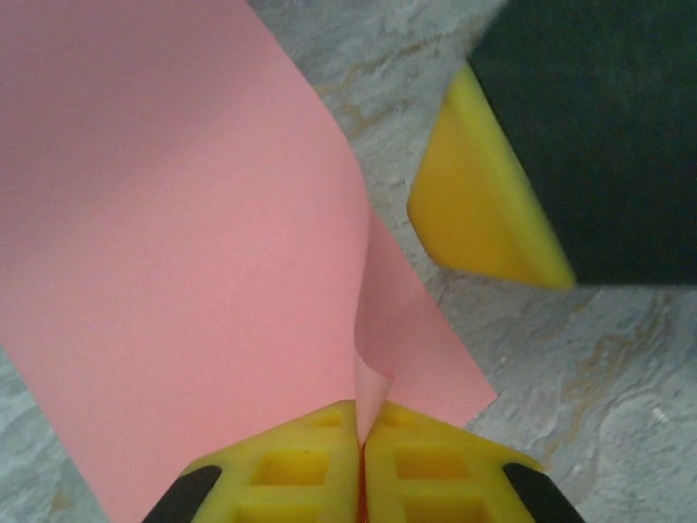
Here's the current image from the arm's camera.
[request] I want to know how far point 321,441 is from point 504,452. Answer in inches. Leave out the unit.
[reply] 1.1
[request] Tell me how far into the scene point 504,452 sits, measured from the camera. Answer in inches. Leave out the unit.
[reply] 2.6
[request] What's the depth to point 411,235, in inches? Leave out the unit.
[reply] 5.1
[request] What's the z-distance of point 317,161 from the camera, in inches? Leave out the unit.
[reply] 4.9
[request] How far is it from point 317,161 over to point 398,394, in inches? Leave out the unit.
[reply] 2.8
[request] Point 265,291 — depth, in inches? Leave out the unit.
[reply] 4.6
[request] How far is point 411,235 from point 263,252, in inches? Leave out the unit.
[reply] 1.7
